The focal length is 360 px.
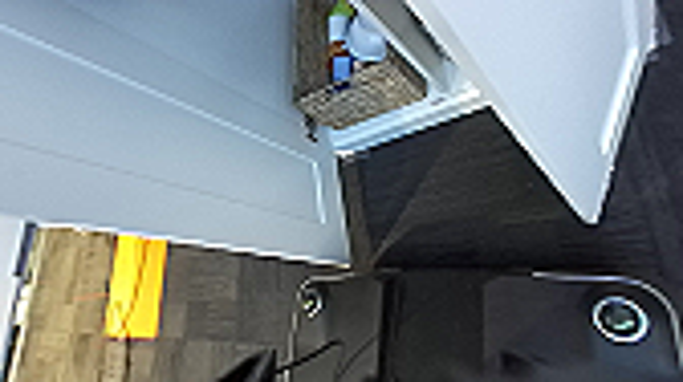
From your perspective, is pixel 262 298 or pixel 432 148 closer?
pixel 432 148

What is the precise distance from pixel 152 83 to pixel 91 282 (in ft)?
7.157

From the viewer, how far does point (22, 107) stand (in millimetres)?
544

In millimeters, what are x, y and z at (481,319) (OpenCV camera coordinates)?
(260, 217, 613)

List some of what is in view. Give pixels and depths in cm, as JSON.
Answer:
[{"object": "basket", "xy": [355, 87], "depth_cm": 91.4}]

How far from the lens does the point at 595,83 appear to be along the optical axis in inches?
19.72

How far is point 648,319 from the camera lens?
44.8cm

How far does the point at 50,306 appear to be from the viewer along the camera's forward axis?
2.746 metres

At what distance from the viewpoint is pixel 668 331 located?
433mm

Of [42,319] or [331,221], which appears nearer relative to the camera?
[331,221]

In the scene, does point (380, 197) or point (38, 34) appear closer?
point (38, 34)

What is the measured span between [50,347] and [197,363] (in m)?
1.881

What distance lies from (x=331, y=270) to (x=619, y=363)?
0.771 m

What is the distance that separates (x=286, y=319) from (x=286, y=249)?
0.419m

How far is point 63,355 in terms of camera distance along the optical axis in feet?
7.763

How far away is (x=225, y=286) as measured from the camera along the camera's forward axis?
1448mm

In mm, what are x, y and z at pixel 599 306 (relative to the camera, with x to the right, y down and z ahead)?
(364, 154, 479)

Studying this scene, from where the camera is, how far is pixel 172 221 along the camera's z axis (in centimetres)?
69.6
